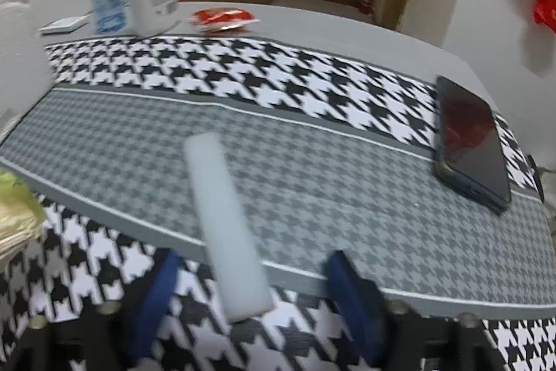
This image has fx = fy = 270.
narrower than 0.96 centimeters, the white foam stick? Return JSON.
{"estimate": false}
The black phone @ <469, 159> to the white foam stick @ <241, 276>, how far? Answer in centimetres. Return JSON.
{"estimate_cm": 18.6}
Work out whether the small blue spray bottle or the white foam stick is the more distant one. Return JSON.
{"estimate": "small blue spray bottle"}
